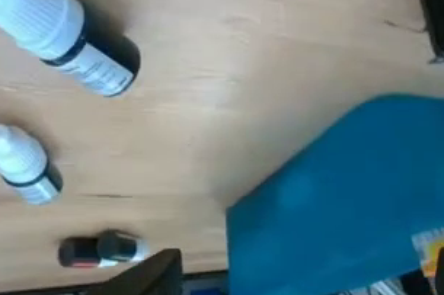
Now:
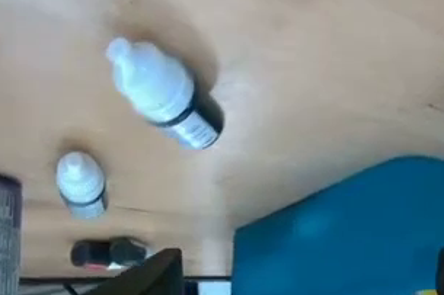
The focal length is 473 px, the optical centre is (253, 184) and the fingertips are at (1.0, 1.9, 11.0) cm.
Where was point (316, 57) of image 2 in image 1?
out of view
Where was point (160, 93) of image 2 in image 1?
[37, 20]
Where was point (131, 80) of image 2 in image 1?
out of view
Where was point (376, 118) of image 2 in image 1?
[329, 45]
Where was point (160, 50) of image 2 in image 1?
out of view
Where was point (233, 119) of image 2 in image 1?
[165, 65]
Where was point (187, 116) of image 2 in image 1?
[80, 50]
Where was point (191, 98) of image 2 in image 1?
[82, 27]
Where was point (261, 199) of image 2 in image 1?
[239, 170]
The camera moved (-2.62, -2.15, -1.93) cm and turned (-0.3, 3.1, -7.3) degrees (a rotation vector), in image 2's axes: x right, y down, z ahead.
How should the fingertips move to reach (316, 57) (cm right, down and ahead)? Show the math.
Match in image 1: out of view, so can't triangulate
Depth: about 14.9 cm
Right of the camera = (x - centre x) * depth / focal length = (316 - 253) * 14.9 / 473 = 2.0 cm
Down from the camera = (y - centre y) * depth / focal length = (57 - 184) * 14.9 / 473 = -4.0 cm
From the fingertips = (right, down, depth) - fingertips = (2.0, -4.0, 14.9) - (1.0, 1.9, 11.0) = (1.0, -5.9, 3.9) cm
If I closed now, would that point be between the fingertips? no
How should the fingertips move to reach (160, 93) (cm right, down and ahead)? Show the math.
Match in image 1: (37, 20)
Lens distortion: small
With the camera's turn undone = (37, 20) rotated by (0.3, -3.1, 7.3) degrees = (29, -16)
Shift in x = 29 - 160 = -131 px
Pixels from centre = 29 - 253 = -224 px
Depth = (focal length * move right - pixels from centre * move ahead) / shift = (473 * (-2.62) - (-224) * (-1.93)) / (-131) = (-1239.26 - 432.32) / (-131) = -1671.58 / (-131) = 12.8 cm
Right of the camera = (x - centre x) * depth / focal length = (160 - 253) * 12.8 / 473 = -2.5 cm
Down from the camera = (y - centre y) * depth / focal length = (93 - 184) * 12.8 / 473 = -2.5 cm
From the fingertips = (right, down, depth) - fingertips = (-2.5, -2.5, 12.8) - (1.0, 1.9, 11.0) = (-3.5, -4.4, 1.8) cm
If I closed now, would that point be between the fingertips? no
